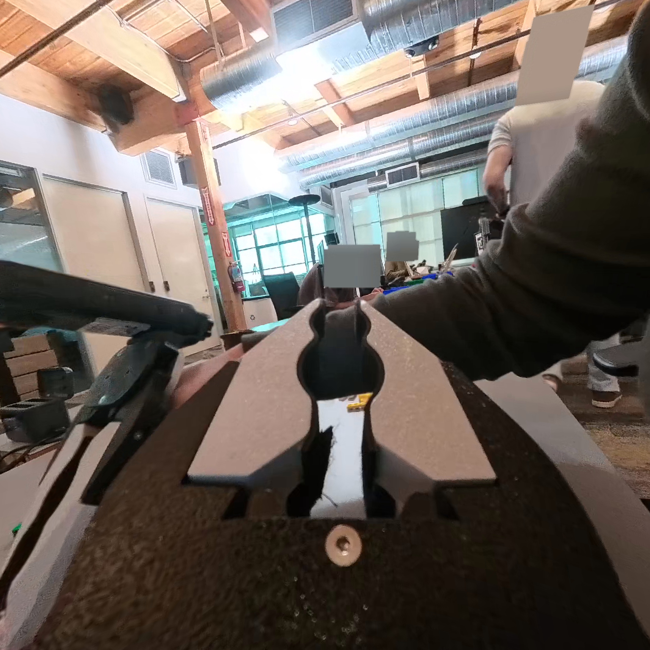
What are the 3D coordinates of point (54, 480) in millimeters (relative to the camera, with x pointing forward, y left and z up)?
(186, 158, -92)

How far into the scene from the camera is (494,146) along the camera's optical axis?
1.336 meters

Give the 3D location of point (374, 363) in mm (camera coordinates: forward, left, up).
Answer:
(97, -17, -13)

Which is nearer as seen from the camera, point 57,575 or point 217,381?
point 217,381

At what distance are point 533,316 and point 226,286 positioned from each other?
4001 millimetres

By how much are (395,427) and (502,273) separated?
0.731 ft

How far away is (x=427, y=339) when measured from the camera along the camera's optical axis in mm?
247

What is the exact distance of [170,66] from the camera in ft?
11.183

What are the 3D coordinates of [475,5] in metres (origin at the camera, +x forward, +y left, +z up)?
(2.158, -1.068, 2.238)

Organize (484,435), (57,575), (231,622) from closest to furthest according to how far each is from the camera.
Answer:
(231,622) → (484,435) → (57,575)

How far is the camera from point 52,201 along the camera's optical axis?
3.536 meters

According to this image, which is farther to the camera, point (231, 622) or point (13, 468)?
point (13, 468)

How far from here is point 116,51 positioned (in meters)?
2.904

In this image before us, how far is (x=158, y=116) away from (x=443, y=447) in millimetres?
4965

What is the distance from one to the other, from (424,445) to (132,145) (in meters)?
5.225

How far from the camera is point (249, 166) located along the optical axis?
5.035 meters

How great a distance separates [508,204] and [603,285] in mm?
1457

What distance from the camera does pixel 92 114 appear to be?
3.863 metres

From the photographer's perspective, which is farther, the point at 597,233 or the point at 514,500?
the point at 597,233

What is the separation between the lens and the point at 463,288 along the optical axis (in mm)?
254

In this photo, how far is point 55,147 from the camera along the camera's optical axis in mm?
3574

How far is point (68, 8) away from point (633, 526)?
4.121 metres

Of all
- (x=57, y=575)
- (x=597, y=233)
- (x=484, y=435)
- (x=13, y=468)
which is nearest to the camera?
(x=484, y=435)
